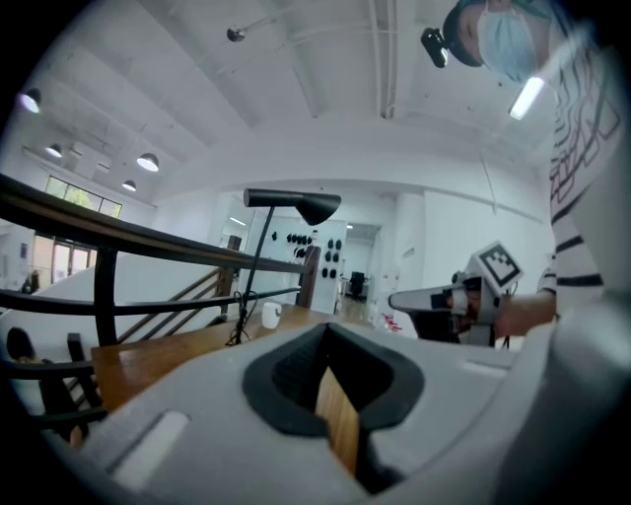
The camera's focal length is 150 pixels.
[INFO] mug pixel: (271,315)
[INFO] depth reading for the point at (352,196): 12.9 feet.
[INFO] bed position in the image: Can't see any bed.
